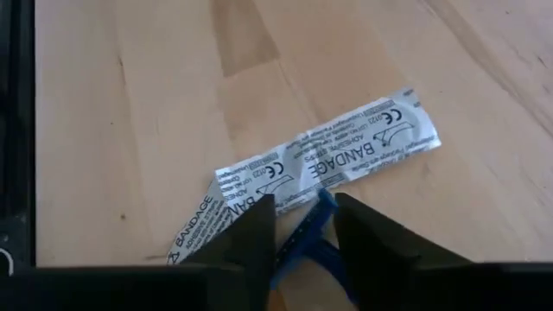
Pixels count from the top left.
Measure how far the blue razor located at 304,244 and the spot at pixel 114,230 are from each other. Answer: Around 82 millimeters
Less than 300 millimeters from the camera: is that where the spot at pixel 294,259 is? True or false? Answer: True
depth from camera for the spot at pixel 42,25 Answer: Around 176 millimeters
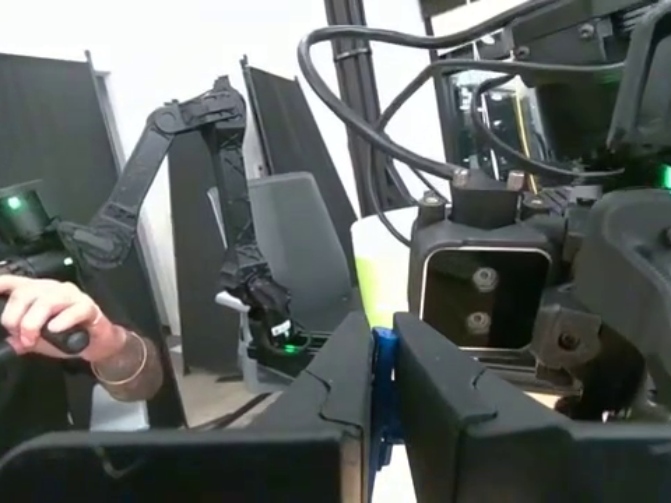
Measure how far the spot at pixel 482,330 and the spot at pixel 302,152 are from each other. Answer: Around 2441 millimeters
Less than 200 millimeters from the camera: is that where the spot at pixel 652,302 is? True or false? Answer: True
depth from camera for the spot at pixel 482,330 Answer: Around 165 millimeters
